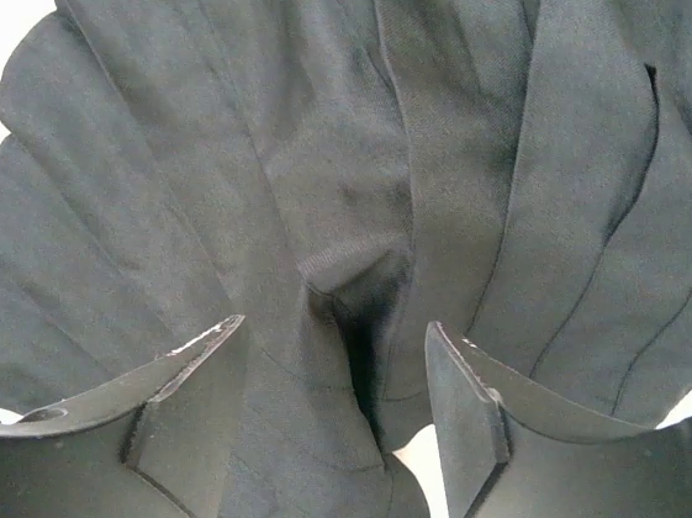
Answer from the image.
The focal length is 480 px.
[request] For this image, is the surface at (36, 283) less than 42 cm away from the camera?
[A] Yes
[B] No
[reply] A
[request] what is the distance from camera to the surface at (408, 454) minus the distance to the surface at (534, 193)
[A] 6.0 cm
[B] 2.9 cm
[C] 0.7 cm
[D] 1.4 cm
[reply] A
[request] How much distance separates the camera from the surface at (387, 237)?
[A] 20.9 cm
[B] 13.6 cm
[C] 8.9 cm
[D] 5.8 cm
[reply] A
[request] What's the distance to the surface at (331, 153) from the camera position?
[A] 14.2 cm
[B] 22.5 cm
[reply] B
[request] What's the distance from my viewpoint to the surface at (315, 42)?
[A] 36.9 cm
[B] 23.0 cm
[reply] B
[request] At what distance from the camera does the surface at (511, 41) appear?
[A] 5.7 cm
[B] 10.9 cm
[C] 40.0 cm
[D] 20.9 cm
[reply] D
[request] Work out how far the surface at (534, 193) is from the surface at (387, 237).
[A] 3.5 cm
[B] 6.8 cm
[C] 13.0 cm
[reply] B
